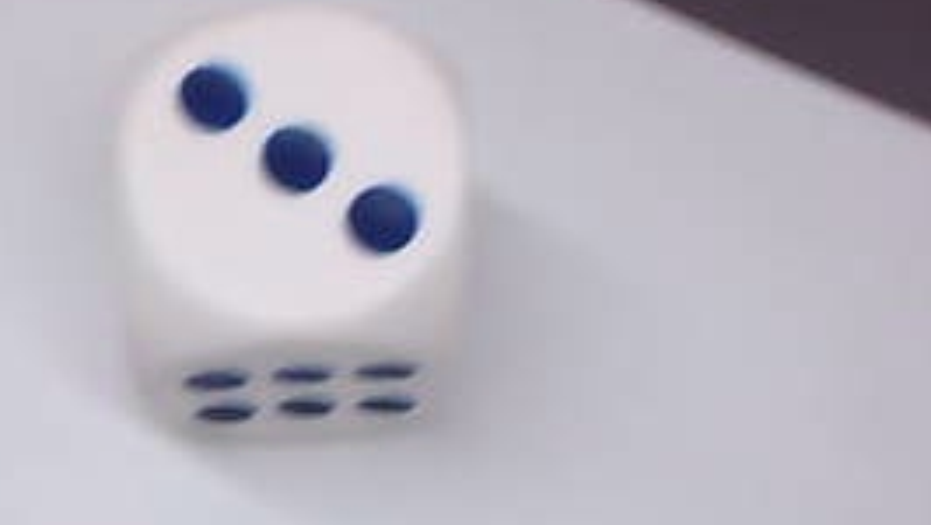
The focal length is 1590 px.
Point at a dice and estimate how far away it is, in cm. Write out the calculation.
Pixel: (299, 222)
Edge pixels: (282, 11), (307, 426)
Span in pixels = √((307 - 282)² + (426 - 11)²) = 416 px
Actual span ≈ 10.2 cm
Distance = focal length × actual span / span in pixels = 1590 × 10.2 / 416 = 39.0 cm
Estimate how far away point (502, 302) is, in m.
0.444
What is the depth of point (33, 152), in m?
0.452
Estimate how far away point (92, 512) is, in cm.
42.3
